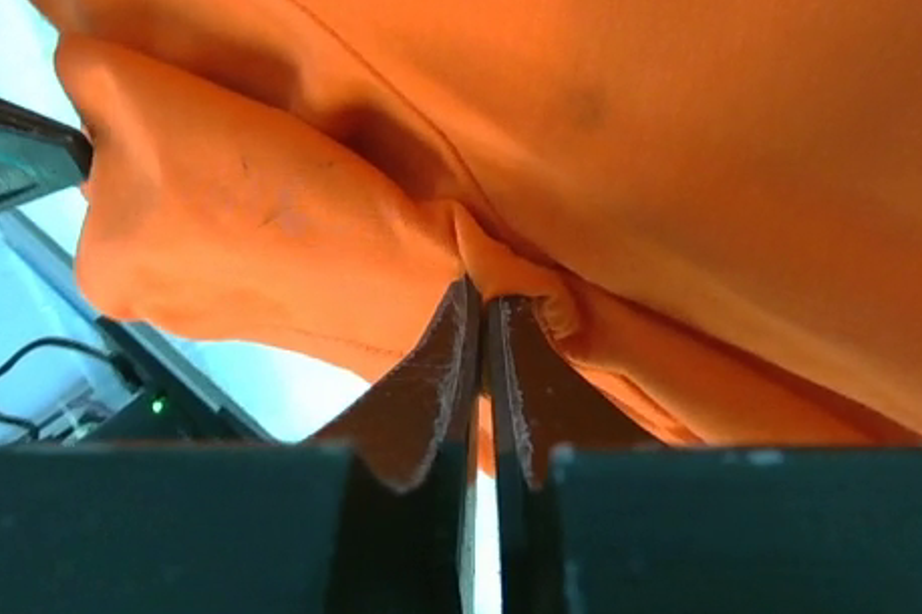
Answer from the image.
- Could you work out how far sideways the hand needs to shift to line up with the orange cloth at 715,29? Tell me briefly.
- Approximately 3.2 cm right.
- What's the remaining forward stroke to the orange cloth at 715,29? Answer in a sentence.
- The orange cloth at 715,29 is 0.6 cm ahead.
